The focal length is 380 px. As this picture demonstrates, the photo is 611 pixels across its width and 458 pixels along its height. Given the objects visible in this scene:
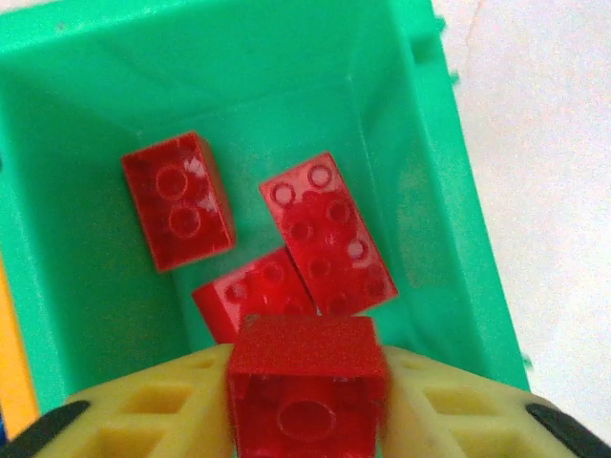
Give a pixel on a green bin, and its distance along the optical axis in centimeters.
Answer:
[430, 219], 10.3 centimeters

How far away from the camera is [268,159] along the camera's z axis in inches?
6.41

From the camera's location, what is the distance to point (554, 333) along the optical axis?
0.544ft

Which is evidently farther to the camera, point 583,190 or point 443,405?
point 583,190

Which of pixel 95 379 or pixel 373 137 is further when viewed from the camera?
pixel 373 137

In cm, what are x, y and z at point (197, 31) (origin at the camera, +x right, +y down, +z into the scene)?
(-2.9, -5.4, 10.1)

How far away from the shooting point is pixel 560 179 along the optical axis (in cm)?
16.4

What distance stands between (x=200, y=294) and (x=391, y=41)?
0.370 feet

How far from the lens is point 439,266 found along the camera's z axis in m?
0.11

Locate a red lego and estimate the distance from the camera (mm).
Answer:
(305, 358), 78 mm

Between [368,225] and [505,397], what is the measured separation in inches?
3.96

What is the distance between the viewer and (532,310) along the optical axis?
16.6cm

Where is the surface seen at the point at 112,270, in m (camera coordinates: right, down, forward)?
(-0.062, 0.013, 0.121)

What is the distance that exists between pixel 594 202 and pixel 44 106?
21.2 cm

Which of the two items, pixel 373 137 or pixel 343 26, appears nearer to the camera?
pixel 343 26

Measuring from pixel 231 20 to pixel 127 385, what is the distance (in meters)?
0.09

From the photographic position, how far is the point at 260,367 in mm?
75

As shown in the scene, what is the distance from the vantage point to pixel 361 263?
0.470 ft

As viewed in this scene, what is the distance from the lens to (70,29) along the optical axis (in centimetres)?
9.1
